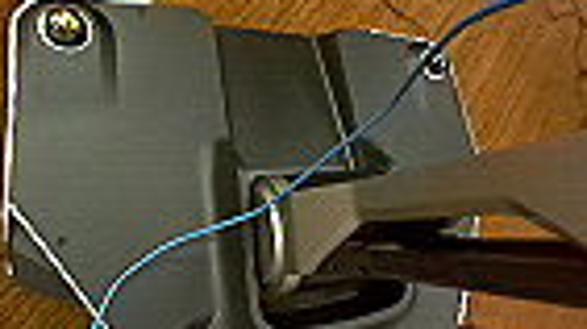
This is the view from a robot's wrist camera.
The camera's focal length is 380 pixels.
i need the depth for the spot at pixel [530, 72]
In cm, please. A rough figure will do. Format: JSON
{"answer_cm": 124}
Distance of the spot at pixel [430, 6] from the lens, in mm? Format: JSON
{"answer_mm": 1111}
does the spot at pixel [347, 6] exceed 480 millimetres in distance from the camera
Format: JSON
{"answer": true}
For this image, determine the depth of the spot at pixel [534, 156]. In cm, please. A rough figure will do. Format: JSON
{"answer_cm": 17}
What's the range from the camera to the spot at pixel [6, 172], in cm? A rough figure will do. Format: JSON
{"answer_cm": 35}
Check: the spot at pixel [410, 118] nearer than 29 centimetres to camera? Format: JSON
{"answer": false}
